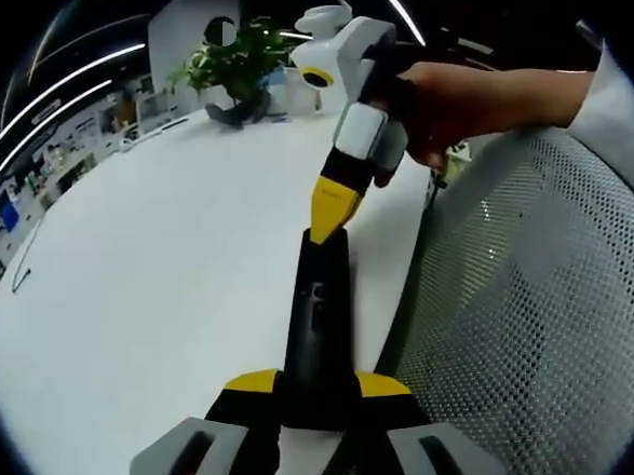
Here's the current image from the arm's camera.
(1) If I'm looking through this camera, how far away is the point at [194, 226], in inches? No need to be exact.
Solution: 9in
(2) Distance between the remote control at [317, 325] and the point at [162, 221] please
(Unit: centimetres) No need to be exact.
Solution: 23cm
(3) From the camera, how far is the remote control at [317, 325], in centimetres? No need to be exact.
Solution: 11cm
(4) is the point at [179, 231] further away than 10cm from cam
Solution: yes
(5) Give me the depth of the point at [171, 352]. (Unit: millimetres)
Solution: 121mm
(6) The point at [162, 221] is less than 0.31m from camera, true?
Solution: yes
